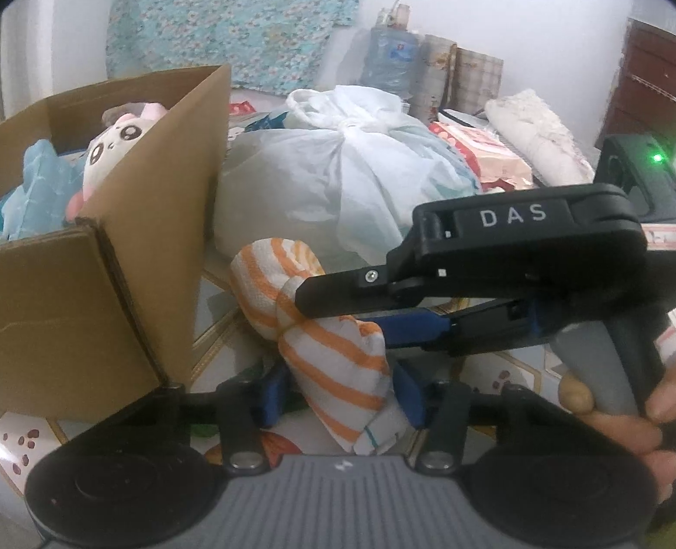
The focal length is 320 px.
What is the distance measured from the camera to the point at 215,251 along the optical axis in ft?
0.841

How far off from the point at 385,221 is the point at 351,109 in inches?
4.43

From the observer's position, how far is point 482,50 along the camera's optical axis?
1.511 metres

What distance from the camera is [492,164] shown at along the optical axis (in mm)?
394

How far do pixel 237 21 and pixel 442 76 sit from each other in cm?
117.3

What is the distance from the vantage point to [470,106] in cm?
164.7

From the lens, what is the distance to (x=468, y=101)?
1.632 metres

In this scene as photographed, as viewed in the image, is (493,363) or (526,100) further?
(526,100)

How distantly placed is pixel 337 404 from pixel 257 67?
1.863 metres

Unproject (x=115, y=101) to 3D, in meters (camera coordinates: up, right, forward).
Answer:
(0.233, -0.293, 0.308)

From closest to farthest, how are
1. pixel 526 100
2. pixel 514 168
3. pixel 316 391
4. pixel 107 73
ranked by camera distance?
pixel 316 391 → pixel 514 168 → pixel 526 100 → pixel 107 73

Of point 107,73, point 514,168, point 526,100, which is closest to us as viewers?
point 514,168

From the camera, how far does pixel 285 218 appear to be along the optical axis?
20.2 cm

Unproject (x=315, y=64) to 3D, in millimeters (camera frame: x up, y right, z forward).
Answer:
(1184, -133, 1548)

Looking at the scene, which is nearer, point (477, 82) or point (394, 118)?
point (394, 118)

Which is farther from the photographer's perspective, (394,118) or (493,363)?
(394,118)

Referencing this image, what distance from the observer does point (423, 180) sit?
206 millimetres

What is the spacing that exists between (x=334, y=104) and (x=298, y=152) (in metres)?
0.080

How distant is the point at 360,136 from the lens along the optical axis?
213 millimetres

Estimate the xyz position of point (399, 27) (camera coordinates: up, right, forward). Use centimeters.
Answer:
(130.1, 31.3, 131.5)

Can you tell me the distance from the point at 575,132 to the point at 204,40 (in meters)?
2.752

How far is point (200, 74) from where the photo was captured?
0.323 m

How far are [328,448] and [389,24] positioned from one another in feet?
6.052
